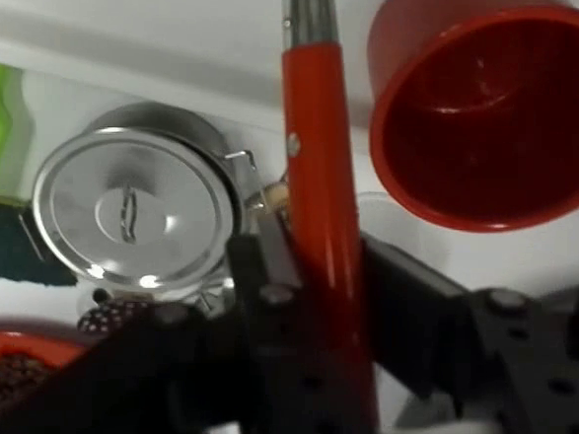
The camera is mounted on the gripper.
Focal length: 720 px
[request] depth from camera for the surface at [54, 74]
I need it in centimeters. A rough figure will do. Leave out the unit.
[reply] 32
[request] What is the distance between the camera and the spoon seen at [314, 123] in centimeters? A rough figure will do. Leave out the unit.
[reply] 15
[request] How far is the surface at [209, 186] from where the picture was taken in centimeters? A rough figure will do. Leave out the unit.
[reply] 32
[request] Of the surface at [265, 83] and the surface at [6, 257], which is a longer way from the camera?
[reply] surface at [6, 257]
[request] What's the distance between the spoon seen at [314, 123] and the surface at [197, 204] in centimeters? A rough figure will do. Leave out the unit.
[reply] 18
